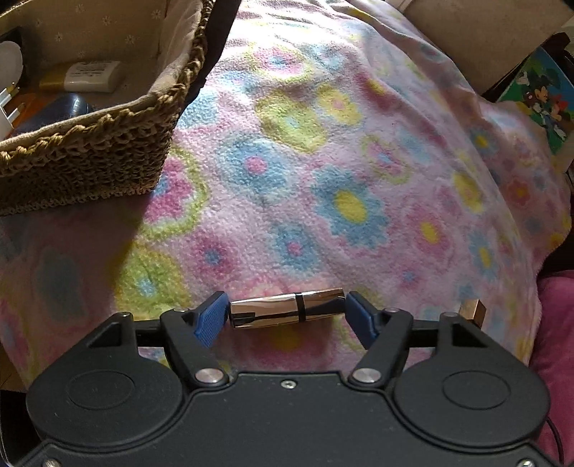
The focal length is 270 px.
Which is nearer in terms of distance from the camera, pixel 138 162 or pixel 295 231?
pixel 138 162

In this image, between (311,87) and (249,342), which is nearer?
(249,342)

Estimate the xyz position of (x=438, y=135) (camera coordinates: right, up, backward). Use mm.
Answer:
(181, 120, -275)

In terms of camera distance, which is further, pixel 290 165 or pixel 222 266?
pixel 290 165

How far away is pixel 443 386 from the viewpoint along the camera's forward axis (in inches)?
1.90

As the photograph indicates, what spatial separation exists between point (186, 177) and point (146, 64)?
11.5cm

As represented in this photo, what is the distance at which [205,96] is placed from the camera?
189mm

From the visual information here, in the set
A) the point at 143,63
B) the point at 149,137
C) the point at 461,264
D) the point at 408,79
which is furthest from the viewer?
the point at 408,79

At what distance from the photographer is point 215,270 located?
5.96 inches

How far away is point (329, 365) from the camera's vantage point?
0.154 metres

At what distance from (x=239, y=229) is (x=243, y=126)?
84 mm

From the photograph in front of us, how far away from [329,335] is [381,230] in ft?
0.295

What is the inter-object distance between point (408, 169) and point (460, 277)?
0.114 meters

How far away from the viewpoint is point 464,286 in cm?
21.0

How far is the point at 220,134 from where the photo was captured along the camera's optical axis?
0.183 metres

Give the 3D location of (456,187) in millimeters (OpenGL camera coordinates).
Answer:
(184, 51, -253)

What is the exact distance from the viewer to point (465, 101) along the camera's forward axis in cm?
38.0

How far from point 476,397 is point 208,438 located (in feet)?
0.192

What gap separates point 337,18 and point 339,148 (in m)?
0.304

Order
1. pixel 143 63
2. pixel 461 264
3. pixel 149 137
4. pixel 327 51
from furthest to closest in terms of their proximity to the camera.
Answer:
pixel 327 51 → pixel 461 264 → pixel 143 63 → pixel 149 137

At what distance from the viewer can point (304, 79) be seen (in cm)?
22.6

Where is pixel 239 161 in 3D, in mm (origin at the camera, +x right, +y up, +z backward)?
(-35, 52, -182)

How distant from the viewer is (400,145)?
0.244 meters
